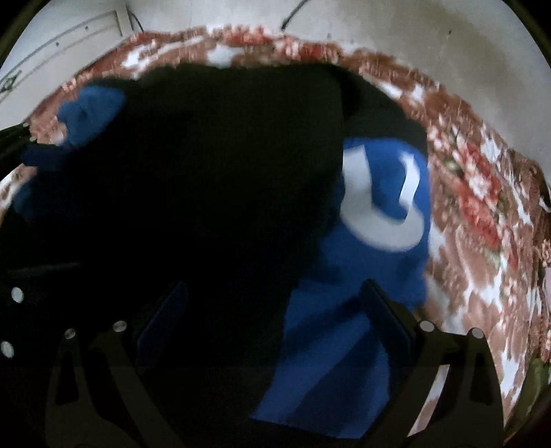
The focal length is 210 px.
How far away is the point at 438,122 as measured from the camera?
0.33 meters

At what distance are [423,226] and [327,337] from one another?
117 millimetres

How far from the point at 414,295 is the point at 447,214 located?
19.1 cm

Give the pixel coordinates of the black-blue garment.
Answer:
(362, 275)

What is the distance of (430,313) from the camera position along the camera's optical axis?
0.489 ft

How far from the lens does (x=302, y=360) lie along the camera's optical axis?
0.357ft

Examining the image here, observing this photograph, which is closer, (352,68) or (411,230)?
(411,230)

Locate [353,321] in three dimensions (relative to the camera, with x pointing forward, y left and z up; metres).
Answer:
(0.121, -0.050, -0.063)

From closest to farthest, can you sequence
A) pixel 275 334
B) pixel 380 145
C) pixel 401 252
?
pixel 275 334 → pixel 401 252 → pixel 380 145

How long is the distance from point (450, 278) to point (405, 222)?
121mm

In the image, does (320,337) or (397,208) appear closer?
(320,337)

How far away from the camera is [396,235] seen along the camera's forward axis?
140mm

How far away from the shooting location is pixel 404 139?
18.6 cm

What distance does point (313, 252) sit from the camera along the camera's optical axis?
5.32 inches

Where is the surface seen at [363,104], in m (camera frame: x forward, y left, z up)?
(0.195, -0.098, 0.133)

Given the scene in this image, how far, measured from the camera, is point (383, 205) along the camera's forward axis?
149 mm

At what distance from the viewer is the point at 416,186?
0.517ft

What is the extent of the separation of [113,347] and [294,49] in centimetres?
61.8
